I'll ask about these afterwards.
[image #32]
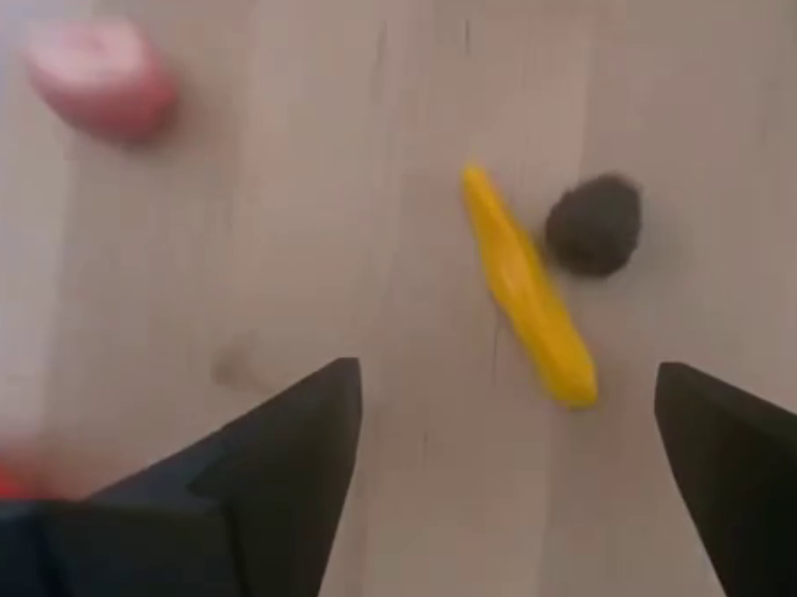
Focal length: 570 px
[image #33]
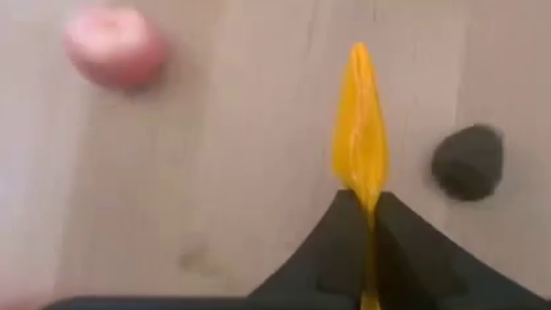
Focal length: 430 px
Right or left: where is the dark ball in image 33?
Right
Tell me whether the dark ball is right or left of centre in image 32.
Right
